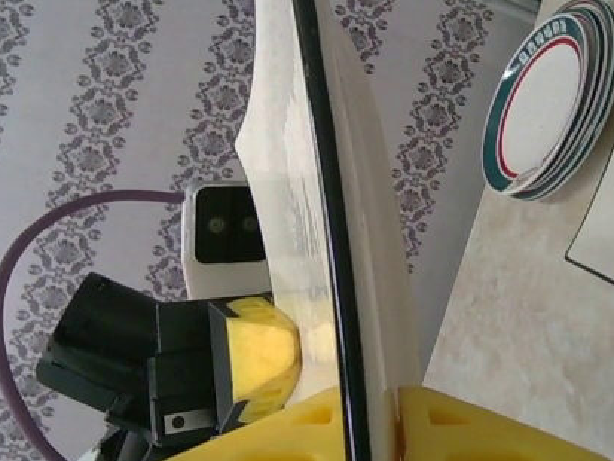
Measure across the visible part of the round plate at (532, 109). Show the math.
True span: about 17.7 cm
Edges: (502, 190), (569, 15)
Span in the image = sqrt((569 - 502)^2 + (190 - 15)^2) = 187 px
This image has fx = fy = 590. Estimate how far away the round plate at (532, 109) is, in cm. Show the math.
Depth = focal length * true span / span in the image = 590 * 17.7 / 187 = 55.8 cm
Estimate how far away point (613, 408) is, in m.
0.406
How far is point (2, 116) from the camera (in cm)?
68.2
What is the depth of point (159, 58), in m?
0.706
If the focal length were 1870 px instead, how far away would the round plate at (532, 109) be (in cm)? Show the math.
Depth = focal length * true span / span in the image = 1870 * 17.7 / 187 = 177.0 cm
